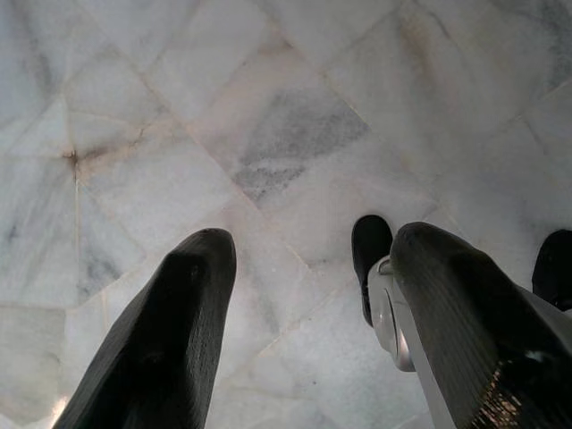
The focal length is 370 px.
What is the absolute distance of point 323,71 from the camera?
0.67 m

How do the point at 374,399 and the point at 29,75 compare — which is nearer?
the point at 374,399

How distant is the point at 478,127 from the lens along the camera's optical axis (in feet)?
2.06

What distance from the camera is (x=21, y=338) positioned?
30.70 inches

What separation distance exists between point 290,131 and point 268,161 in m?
0.07

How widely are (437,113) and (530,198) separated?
0.21 m

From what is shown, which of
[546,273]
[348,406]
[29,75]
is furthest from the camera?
[29,75]

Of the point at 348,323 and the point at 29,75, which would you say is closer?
the point at 348,323

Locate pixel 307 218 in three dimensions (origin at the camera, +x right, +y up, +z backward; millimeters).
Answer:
(35, -9, -673)

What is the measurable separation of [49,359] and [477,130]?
96.2 cm

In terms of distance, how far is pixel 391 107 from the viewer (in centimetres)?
64.9

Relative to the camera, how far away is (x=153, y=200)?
2.363 ft

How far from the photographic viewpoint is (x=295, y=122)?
0.67 m

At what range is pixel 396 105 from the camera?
64.8 cm

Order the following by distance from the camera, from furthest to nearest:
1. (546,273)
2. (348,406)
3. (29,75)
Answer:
(29,75)
(348,406)
(546,273)

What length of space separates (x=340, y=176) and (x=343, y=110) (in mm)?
120

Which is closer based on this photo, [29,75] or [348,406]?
[348,406]

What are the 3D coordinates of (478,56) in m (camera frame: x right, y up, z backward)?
(0.330, 0.274, -0.630)

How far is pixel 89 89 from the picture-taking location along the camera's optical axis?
746mm

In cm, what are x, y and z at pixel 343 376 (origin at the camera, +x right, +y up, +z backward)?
(10.1, -30.1, -67.0)

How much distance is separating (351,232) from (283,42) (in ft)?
1.24

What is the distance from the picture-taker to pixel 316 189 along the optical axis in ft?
2.20

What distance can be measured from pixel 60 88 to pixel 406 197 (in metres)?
0.74
